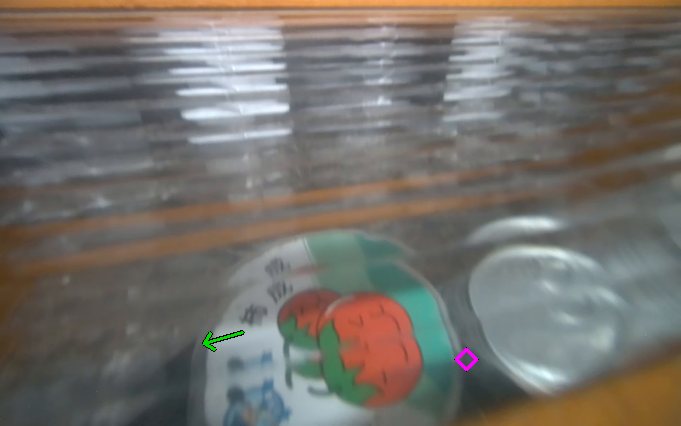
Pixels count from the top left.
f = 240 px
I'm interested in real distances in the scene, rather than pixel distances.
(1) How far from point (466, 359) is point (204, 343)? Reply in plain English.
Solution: 12.9 cm
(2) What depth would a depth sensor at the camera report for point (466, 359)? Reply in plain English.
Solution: Close to 8.0 cm.
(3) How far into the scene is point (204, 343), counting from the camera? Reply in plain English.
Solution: I'd say 13.2 cm.
